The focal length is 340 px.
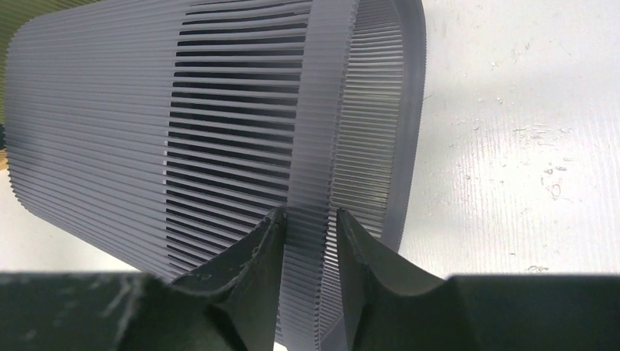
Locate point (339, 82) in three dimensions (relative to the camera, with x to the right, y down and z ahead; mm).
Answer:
(12, -38, 134)

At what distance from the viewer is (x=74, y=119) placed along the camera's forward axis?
0.720 ft

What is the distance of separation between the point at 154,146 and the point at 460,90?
11.33 inches

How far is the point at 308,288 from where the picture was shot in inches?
5.89

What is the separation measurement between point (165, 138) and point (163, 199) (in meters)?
0.033

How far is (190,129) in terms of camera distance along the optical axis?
6.75 inches

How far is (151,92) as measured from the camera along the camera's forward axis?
0.604 ft

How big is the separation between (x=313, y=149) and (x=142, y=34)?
13.4 centimetres

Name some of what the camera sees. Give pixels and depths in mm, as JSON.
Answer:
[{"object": "container", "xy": [139, 126], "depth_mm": 189}]

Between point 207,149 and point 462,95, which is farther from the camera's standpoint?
point 462,95

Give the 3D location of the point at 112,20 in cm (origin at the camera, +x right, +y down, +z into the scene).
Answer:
(-12.8, -10.0, 21.2)

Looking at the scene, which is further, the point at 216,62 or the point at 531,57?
the point at 531,57

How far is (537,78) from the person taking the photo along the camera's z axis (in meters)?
0.304

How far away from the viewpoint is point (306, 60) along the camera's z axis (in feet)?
0.461

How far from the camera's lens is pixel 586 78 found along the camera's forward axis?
29.1 cm

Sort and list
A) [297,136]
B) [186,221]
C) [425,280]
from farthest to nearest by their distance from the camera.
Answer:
[186,221], [297,136], [425,280]

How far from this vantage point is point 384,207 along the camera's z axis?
1.069 ft

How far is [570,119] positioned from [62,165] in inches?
16.55
